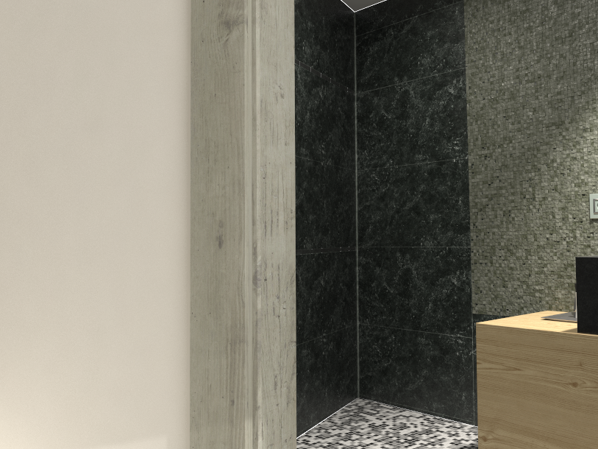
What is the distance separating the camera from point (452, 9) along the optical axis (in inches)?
155

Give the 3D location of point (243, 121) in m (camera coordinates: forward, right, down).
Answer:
(1.31, -0.11, -0.21)

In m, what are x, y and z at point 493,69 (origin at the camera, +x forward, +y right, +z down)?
(3.67, 1.15, -0.92)

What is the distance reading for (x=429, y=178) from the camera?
4088mm

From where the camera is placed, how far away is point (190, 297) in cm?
140

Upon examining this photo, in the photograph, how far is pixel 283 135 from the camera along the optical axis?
136 cm

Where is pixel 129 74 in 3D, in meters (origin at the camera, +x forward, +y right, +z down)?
(1.53, -0.38, -0.34)

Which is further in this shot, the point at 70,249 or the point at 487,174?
the point at 487,174

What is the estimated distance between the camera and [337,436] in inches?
148

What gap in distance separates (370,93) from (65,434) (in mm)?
3402

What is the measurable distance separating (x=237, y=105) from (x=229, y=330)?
447 millimetres

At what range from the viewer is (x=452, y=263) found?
155 inches

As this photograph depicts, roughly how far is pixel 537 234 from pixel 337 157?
150 centimetres

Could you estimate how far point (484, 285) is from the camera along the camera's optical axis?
373cm

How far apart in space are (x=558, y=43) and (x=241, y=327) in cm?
279

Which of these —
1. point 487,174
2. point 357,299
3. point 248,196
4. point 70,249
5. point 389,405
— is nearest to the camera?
point 248,196

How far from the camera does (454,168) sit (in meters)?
3.91

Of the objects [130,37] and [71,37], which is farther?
[71,37]

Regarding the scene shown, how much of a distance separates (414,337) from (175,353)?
298cm

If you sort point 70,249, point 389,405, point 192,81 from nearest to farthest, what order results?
point 192,81 → point 70,249 → point 389,405

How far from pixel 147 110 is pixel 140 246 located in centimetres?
30

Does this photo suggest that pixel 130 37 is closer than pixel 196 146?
No

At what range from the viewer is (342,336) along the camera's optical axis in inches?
173
